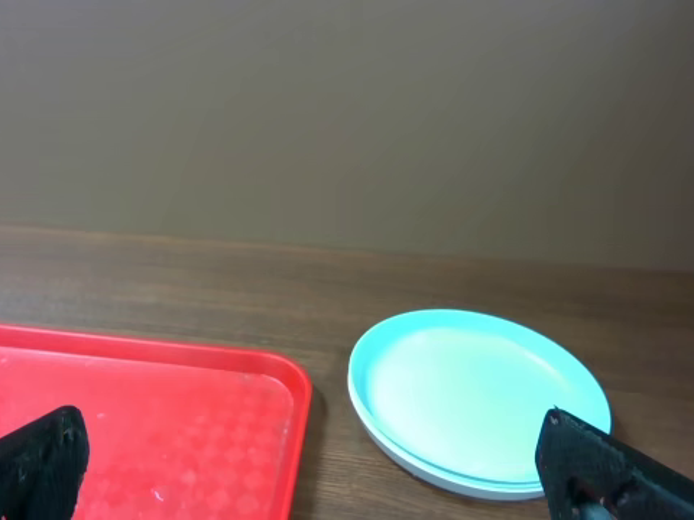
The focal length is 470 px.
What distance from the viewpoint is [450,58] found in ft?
1.745

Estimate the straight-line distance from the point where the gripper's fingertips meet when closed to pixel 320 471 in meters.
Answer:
0.237

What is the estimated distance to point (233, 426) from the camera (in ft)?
1.092

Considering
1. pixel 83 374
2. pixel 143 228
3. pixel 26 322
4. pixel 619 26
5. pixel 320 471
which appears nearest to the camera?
pixel 320 471

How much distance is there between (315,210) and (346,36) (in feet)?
0.694

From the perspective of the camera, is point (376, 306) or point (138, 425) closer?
point (138, 425)

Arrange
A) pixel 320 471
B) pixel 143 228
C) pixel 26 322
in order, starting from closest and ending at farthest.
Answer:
pixel 320 471, pixel 26 322, pixel 143 228

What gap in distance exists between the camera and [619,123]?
0.550m

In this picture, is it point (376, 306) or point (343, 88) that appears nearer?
point (376, 306)

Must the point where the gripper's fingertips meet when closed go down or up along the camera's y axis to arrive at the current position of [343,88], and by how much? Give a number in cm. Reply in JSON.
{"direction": "up", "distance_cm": 23.6}

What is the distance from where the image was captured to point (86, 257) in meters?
0.571

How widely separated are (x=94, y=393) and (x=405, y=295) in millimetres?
322

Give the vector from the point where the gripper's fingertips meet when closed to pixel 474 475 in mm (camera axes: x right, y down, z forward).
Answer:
(84, 96, 195)

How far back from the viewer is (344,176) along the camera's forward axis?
59.8 centimetres

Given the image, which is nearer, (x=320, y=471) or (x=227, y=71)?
(x=320, y=471)

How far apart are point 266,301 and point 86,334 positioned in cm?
17.8

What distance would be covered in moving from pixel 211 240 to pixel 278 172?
136 millimetres

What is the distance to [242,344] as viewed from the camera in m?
0.427

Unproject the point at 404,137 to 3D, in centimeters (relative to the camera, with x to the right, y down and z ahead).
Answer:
(6.8, -14.8, 57.3)

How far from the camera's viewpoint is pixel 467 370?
15.67 inches

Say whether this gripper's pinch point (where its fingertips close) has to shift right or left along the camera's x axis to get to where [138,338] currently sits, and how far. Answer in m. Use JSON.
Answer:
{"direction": "left", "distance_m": 0.175}

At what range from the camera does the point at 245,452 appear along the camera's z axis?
31.2 centimetres

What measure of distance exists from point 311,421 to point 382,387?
6.2 centimetres

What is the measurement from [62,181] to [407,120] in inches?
18.78

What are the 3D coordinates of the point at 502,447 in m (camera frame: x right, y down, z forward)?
(0.106, 0.129, 0.331)

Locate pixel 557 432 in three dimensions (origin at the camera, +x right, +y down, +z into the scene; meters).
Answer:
(0.039, 0.033, 0.091)

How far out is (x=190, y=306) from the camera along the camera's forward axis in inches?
18.87
